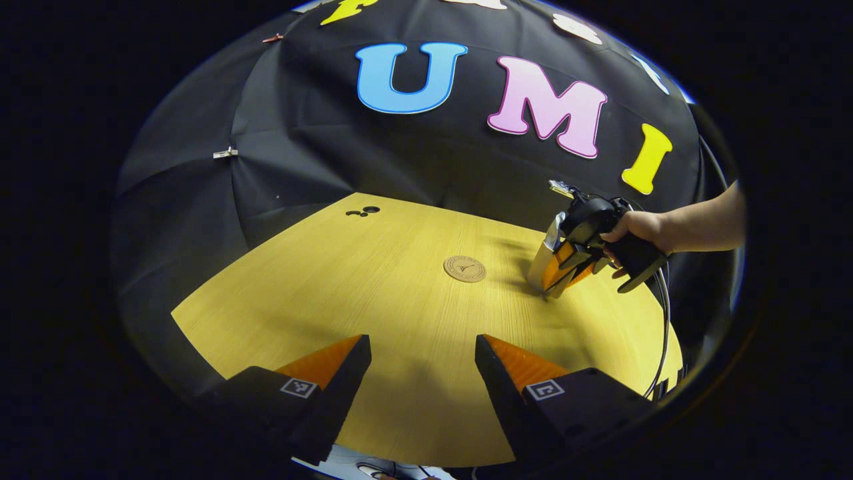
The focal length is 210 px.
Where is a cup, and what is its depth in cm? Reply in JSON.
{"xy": [540, 263], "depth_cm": 37.2}
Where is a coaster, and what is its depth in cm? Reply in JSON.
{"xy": [464, 269], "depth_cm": 43.4}
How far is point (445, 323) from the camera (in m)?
0.294
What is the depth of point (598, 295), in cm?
35.6
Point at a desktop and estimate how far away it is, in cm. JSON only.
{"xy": [373, 300], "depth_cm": 31.8}
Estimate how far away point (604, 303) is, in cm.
32.9
